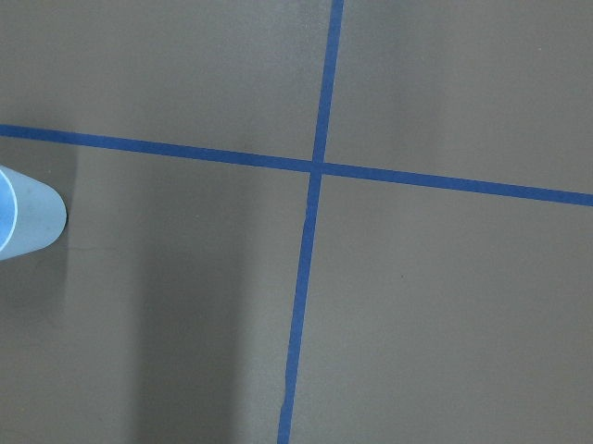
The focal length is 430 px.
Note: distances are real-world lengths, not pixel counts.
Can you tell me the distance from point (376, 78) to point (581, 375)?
1.021 feet

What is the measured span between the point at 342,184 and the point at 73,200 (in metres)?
0.230

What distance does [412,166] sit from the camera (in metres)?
0.366

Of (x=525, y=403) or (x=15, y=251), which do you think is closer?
(x=15, y=251)

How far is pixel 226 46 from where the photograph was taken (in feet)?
1.198

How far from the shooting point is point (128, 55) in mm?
365

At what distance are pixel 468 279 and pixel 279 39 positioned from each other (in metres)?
0.262

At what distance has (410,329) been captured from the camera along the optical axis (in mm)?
366

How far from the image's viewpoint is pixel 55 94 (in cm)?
36.4

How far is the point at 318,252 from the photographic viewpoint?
1.199 feet

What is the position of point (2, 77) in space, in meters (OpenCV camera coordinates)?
(-0.252, -0.123, 0.364)

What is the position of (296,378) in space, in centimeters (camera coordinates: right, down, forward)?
(0.0, 13.6, 36.6)

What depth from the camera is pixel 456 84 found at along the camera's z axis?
1.200ft

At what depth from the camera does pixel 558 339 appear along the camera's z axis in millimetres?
366

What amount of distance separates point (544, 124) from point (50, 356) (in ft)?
1.535

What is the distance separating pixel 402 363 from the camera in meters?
0.366

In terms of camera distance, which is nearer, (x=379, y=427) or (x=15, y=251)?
(x=15, y=251)

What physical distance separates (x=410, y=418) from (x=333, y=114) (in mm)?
270

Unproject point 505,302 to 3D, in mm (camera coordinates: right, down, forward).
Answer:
(179, 70, 366)

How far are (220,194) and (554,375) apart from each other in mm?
327

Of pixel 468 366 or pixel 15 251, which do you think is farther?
pixel 468 366
